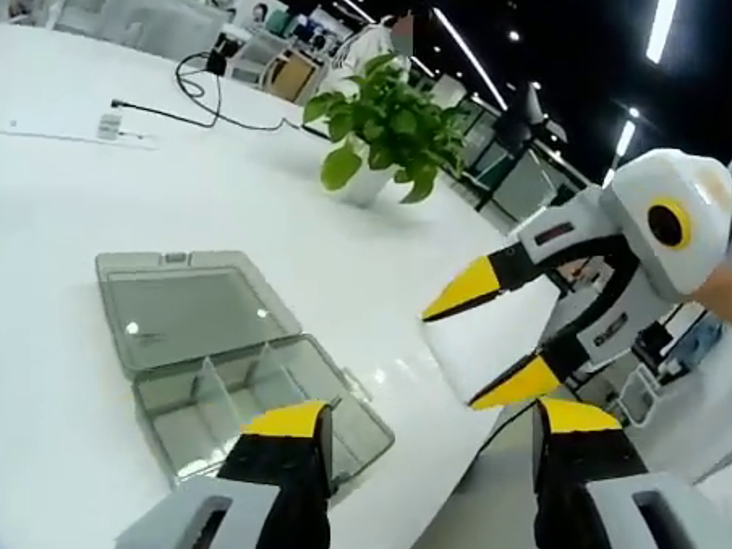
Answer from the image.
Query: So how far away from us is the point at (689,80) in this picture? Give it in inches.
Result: 66.2 inches, roughly.
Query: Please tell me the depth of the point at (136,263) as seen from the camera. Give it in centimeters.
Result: It's roughly 24.6 centimeters from the lens.
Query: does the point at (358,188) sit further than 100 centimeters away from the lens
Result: No.
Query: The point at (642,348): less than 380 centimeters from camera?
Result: Yes.
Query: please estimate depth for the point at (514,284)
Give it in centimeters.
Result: 17.2 centimeters or so.
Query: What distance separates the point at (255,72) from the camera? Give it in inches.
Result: I'd say 98.6 inches.
